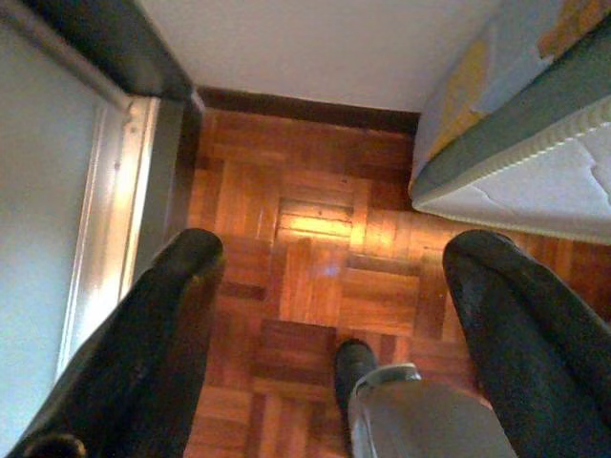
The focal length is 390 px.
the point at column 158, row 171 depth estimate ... 0.56 m
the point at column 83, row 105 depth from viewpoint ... 0.47 m
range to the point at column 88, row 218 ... 0.51 m
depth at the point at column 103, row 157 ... 0.52 m
